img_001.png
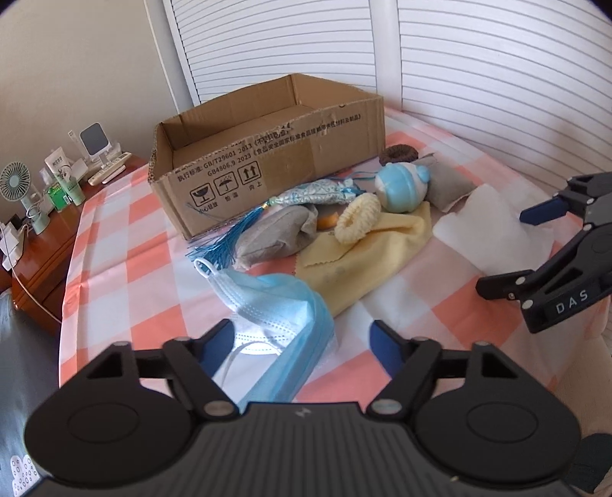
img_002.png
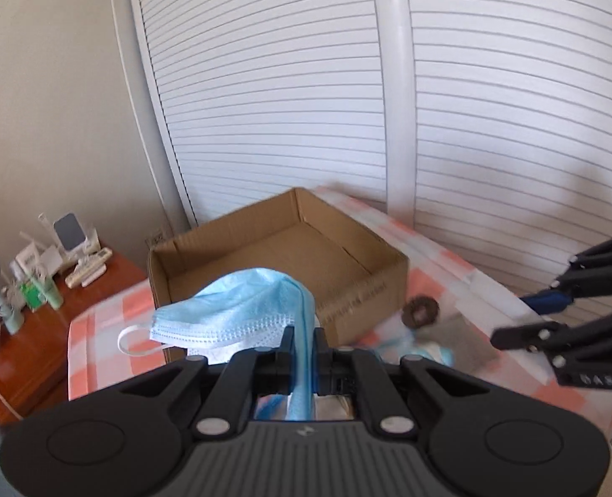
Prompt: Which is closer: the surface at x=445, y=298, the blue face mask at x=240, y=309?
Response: the blue face mask at x=240, y=309

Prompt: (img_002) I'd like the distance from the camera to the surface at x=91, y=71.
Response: around 645 millimetres

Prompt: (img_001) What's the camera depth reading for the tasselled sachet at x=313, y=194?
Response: around 250 millimetres

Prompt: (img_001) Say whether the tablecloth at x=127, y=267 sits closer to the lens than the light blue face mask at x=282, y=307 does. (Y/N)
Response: N

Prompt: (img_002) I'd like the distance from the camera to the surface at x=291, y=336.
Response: around 129 millimetres

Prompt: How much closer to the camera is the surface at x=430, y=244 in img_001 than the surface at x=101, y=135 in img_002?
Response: 527 millimetres

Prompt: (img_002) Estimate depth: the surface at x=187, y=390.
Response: around 74 millimetres

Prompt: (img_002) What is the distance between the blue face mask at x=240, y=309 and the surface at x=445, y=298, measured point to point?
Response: around 286 millimetres

